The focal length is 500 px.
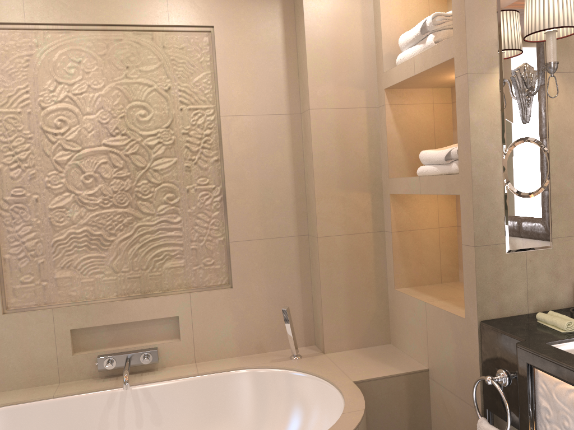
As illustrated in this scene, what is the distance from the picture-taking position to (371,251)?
258 cm

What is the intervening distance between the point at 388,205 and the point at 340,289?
50cm

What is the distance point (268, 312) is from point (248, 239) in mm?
398

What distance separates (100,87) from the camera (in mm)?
2376

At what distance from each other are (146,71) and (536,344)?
2.04 meters

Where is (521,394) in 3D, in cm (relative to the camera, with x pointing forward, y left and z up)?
(160, -75, -58)

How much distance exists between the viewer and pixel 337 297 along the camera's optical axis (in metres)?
2.54

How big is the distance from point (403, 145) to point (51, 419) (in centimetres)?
208

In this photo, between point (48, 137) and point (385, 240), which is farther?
point (385, 240)

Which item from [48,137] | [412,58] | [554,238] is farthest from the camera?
[48,137]

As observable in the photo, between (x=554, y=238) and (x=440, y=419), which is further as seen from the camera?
(x=440, y=419)

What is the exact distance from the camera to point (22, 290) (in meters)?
2.33

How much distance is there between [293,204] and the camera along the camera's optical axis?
2.62 meters

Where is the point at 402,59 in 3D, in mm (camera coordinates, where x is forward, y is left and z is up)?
(2306, -534, 724)

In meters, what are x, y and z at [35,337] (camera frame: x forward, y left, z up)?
(2.33, 1.18, -0.58)

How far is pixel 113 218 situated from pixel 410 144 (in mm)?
1520

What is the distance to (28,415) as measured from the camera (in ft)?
7.16

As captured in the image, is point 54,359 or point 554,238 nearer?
point 554,238

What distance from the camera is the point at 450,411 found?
2106 millimetres

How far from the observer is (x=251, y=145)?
255 cm

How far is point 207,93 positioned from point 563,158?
1.63 meters

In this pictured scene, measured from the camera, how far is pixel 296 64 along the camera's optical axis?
2.59 metres

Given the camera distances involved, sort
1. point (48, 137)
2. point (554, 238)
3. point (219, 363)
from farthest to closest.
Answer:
point (219, 363) > point (48, 137) > point (554, 238)
